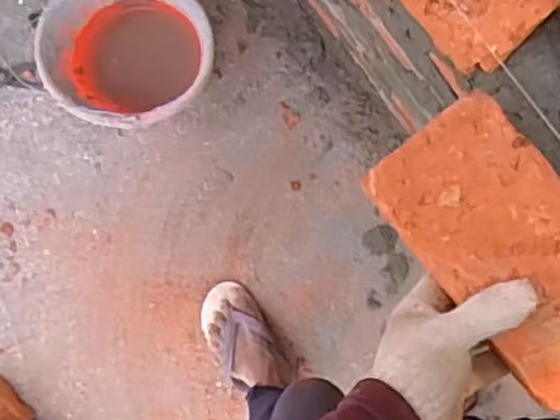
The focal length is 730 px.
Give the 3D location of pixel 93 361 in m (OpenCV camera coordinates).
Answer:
(-0.313, 0.257, 1.284)

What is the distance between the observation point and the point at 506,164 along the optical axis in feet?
1.52

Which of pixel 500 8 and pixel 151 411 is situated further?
pixel 151 411

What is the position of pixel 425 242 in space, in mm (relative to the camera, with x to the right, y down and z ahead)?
(96, 22, 470)

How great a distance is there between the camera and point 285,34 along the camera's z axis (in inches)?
47.79

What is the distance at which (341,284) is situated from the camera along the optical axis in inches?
48.16

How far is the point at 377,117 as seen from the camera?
1.20m

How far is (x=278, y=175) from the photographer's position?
1.23 meters

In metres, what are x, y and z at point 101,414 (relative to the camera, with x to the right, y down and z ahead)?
(-0.299, 0.347, 1.282)

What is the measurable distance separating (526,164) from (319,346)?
2.627 feet

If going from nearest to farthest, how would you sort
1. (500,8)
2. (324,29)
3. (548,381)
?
1. (548,381)
2. (500,8)
3. (324,29)

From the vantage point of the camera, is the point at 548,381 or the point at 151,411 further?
the point at 151,411

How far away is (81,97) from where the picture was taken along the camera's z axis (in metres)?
1.15

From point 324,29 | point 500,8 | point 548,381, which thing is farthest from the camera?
point 324,29

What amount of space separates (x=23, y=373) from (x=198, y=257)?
0.36 meters

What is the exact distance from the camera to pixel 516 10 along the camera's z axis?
49.3 cm

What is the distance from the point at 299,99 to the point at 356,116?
100 millimetres

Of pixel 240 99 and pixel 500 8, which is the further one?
pixel 240 99

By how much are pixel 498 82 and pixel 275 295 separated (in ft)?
2.47

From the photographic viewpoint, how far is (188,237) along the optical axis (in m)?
1.26

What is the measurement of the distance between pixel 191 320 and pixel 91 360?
7.31 inches

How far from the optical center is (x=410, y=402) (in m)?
0.42

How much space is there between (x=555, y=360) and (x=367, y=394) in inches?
4.90
